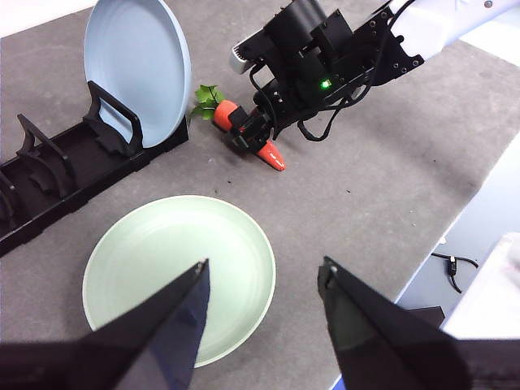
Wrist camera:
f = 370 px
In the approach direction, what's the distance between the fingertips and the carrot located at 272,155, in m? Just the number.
0.401

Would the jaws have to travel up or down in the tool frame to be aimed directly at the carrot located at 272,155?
down

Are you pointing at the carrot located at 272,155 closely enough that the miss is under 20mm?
no

